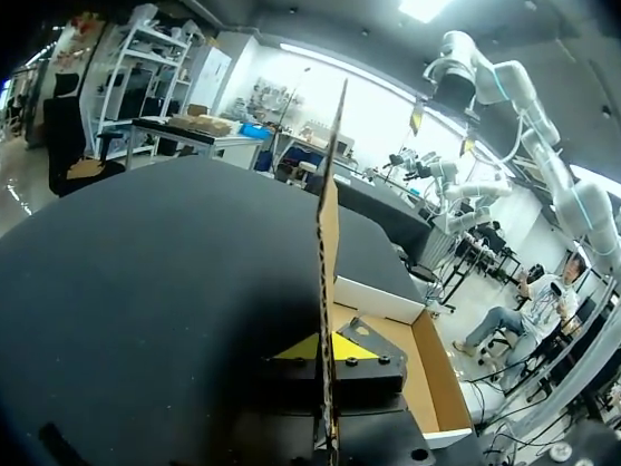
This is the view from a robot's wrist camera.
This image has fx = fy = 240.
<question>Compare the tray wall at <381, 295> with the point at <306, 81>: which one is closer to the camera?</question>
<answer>tray wall at <381, 295></answer>
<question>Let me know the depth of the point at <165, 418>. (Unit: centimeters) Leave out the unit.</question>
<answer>10.4</answer>
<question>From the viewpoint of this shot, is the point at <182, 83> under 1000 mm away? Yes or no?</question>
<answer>No</answer>
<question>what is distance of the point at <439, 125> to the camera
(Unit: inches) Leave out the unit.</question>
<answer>155.3</answer>
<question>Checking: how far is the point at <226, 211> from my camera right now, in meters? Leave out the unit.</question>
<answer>0.427</answer>
